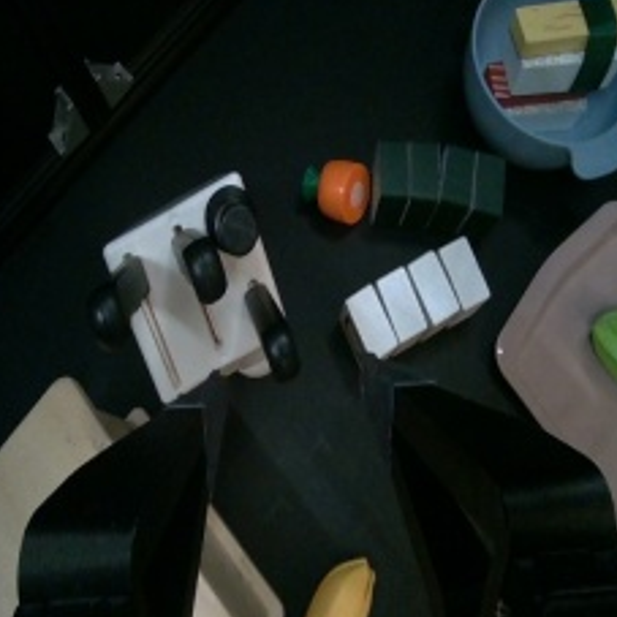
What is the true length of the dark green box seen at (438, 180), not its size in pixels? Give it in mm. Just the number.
89
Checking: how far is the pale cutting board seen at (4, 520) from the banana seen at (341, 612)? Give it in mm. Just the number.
182
